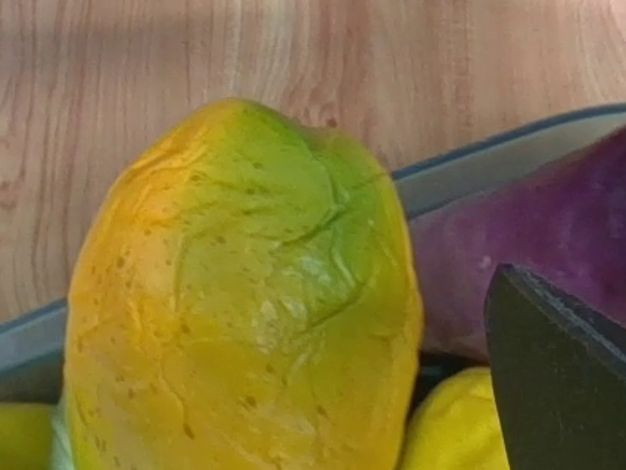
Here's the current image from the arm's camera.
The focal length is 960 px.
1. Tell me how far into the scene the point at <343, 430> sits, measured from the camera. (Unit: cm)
The point at <343, 430> sits about 15.8 centimetres away.
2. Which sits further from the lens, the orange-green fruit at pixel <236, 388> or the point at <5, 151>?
Farther: the point at <5, 151>
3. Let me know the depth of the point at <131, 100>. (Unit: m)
About 0.282 metres from the camera.
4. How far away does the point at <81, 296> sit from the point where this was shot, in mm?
Somewhere near 163 millimetres.
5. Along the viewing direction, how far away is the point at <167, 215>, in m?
About 0.155 metres from the camera.
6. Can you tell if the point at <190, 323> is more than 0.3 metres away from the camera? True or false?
False
